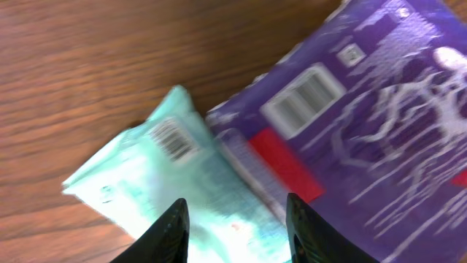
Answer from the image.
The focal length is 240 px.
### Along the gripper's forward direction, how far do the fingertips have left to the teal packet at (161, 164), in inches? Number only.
1.5

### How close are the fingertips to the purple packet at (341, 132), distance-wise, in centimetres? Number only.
6.3

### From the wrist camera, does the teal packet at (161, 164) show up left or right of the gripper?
left

